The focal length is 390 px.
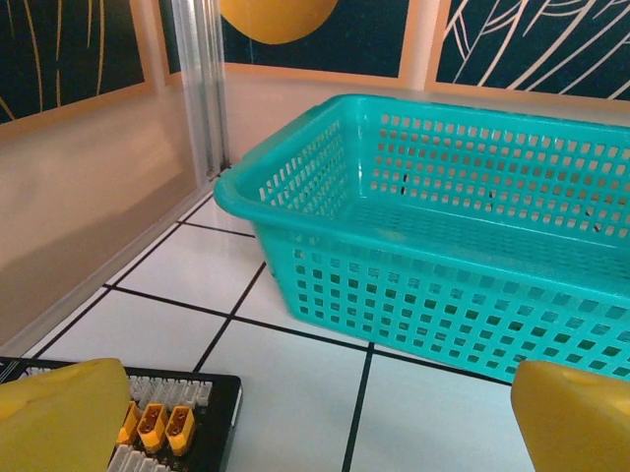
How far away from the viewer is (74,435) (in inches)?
2.95

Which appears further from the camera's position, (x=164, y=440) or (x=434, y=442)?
(x=434, y=442)

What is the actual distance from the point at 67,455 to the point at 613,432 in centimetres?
9.8

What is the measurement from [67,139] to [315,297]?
0.26 metres

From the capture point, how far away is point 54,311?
0.901ft

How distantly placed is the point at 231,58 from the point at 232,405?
426 mm

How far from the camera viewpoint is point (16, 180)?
0.29 m

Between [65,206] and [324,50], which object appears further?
[324,50]

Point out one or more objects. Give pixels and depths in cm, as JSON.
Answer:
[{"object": "black connector board", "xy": [172, 418], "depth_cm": 18.3}, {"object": "teal basket", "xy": [472, 236], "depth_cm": 36.8}]

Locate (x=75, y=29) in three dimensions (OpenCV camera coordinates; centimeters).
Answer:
(-19.9, -17.4, 32.2)

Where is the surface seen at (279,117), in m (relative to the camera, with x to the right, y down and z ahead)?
(-0.044, -0.158, 0.507)

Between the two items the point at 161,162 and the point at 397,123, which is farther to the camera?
the point at 161,162

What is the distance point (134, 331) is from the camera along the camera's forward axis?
0.850 feet

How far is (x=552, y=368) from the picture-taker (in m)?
0.08

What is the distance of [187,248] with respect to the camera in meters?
0.34

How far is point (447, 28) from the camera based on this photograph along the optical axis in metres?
0.41

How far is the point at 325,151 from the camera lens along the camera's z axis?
34.3cm

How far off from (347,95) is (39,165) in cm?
27.8
